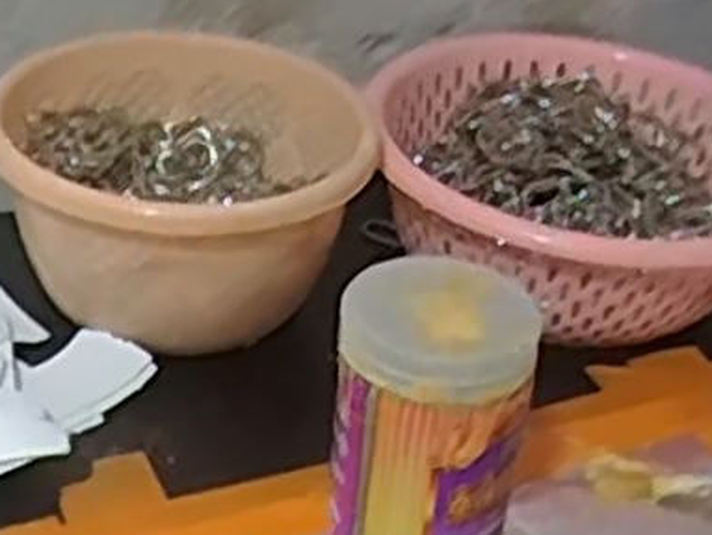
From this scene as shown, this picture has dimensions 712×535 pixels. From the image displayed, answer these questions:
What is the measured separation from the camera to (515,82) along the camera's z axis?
28.56 inches

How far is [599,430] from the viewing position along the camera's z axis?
1.962 feet

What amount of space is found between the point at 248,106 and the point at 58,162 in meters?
0.109

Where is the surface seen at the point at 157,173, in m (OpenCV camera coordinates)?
(-0.096, -0.045, 0.639)

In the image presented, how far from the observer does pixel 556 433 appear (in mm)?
590

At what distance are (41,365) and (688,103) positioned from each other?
352 mm

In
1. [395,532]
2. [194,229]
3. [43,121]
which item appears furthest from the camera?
[43,121]

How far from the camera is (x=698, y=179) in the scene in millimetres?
693

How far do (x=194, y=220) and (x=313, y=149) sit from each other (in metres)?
0.115

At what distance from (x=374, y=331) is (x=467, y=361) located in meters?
0.031

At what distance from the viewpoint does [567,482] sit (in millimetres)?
567

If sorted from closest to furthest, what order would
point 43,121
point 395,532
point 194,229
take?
point 395,532 → point 194,229 → point 43,121

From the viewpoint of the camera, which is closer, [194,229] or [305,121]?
[194,229]

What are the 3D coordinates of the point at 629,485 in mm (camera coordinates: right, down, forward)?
(114, 91, 560)

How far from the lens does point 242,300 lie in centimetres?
57.9

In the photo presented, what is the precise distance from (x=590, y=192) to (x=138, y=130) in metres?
0.232

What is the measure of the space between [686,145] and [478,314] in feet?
0.993

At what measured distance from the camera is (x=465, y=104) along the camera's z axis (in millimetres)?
726

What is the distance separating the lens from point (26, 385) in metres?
0.576

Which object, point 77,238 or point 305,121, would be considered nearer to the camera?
point 77,238

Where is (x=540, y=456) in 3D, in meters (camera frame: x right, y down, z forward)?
(0.079, 0.081, 0.577)

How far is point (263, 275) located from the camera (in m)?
0.572
